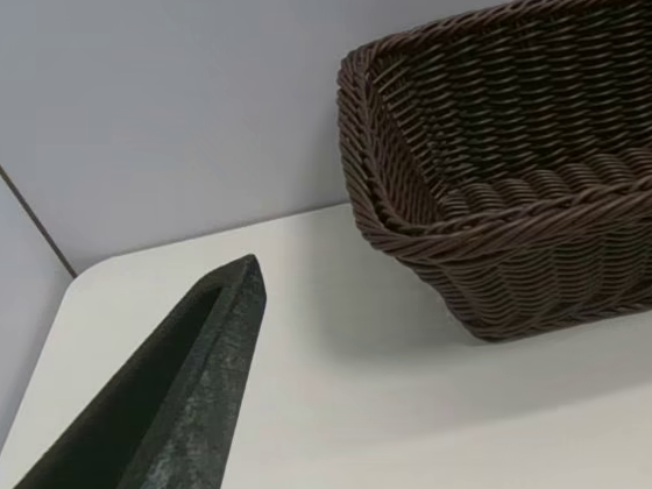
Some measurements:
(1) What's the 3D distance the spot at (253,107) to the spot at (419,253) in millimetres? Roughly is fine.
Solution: 216
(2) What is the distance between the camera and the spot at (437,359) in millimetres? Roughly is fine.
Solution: 381
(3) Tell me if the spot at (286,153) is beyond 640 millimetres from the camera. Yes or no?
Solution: no
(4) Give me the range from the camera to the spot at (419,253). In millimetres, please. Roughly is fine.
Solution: 300
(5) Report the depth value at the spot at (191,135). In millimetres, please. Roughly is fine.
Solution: 494
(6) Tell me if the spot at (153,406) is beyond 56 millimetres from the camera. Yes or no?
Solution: yes
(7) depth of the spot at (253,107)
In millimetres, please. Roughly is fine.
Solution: 482
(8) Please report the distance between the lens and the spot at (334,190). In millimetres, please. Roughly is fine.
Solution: 517
